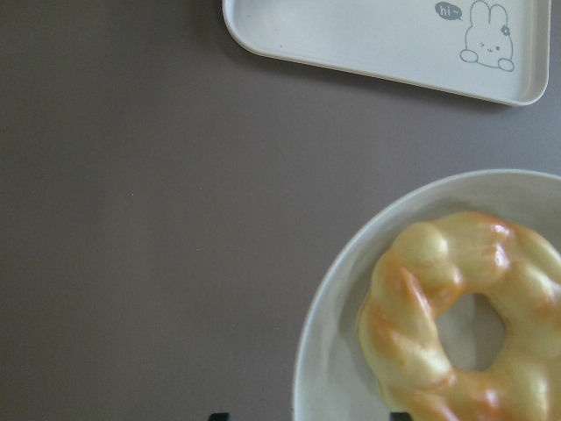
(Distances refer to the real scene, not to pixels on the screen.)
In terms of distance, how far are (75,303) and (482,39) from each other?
0.411m

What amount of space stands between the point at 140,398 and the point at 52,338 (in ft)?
0.243

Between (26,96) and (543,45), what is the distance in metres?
0.448

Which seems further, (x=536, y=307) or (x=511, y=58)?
(x=511, y=58)

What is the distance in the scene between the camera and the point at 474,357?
0.187 metres

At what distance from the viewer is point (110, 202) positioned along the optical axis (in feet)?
0.961

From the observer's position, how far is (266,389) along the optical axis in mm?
314

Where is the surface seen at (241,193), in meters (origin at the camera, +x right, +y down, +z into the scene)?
(-0.031, -0.015, 0.317)

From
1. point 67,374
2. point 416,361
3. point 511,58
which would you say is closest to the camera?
point 416,361

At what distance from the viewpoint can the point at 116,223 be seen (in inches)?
11.54

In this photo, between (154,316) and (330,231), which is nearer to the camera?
(154,316)

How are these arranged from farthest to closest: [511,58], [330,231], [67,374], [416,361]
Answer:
[511,58]
[330,231]
[67,374]
[416,361]

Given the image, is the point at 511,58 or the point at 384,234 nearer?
the point at 384,234

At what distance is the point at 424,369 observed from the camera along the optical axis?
0.532 feet

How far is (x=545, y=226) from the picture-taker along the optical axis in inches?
7.82

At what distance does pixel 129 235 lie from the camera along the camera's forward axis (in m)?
0.295

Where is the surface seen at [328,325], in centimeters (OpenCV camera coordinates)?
(2.0, 4.8, 17.5)

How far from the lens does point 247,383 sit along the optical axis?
31.0 centimetres

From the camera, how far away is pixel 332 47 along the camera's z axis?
34.0 cm

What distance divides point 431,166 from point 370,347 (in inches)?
9.24

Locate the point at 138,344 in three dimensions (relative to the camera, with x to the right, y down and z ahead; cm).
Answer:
(-10.2, 9.4, 29.2)

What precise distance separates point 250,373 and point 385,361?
0.171m

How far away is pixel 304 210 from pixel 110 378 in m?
0.188
